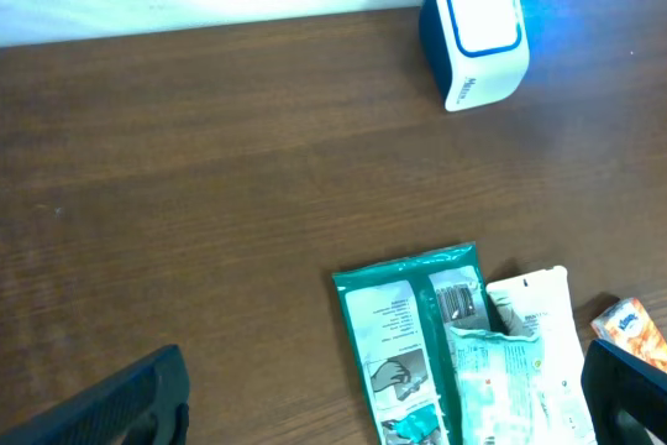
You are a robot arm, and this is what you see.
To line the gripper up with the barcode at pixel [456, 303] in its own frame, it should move 0.064 m right and 0.159 m down.
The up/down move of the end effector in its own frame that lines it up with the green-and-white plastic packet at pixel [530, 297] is 0.155 m down.
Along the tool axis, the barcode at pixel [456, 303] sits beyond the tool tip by 0.233 m.
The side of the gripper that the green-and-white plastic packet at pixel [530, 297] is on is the right.
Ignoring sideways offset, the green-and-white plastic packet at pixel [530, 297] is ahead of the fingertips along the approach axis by 0.236 m.
